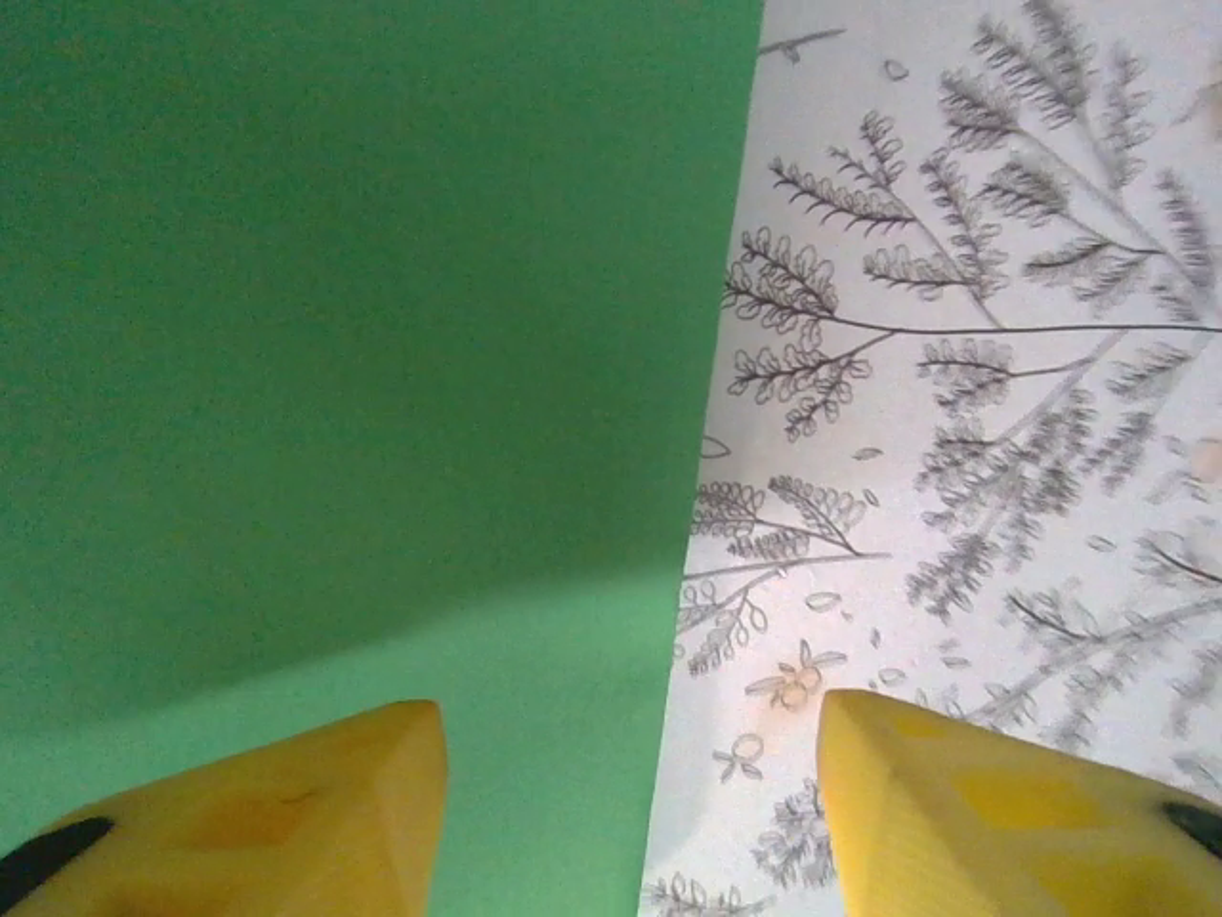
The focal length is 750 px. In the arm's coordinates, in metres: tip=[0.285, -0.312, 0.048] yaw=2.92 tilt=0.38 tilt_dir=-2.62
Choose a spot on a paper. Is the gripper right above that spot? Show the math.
Paper: pixel (957, 516)
Spot straight below the gripper: (581, 640)
Error right in the picture ≈ 0.072 m
Error up in the picture ≈ 0.014 m
Picture right, in the arm's axes = (cos(yaw), sin(yaw)) = (cos(2.92), sin(2.92)) = (-0.976, 0.220)
Picture up, in the arm's axes = (-sin(yaw), cos(yaw)) = (-0.220, -0.976)
Move = error right × picture right + error up × picture up = 0.072 × (-0.976, 0.220) + 0.014 × (-0.220, -0.976) = (-0.073, 0.002) m
Target = tip + move = (0.285, -0.312) + (-0.073, 0.002) = (0.212, -0.310) m
Length of the move = √((-0.073)² + 0.002²) = 0.073 m
Lined up (within 0.02 m)? 0.073 ≥ 0.02, so no
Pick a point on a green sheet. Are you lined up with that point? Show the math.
Green sheet: pixel (363, 272)
Spot straight below the gripper: (581, 640)
Error right in the picture ≈ -0.028 m
Error up in the picture ≈ 0.058 m
Picture right, in the arm's axes = (cos(yaw), sin(yaw)) = (cos(2.92), sin(2.92)) = (-0.976, 0.220)
Picture up, in the arm's axes = (-sin(yaw), cos(yaw)) = (-0.220, -0.976)
Move = error right × picture right + error up × picture up = -0.028 × (-0.976, 0.220) + 0.058 × (-0.220, -0.976) = (0.015, -0.063) m
Target = tip + move = (0.285, -0.312) + (0.015, -0.063) = (0.300, -0.375) m
Length of the move = √(0.015² + (-0.063)²) = 0.065 m
Lined up (within 0.02 m)? 0.065 ≥ 0.02, so no
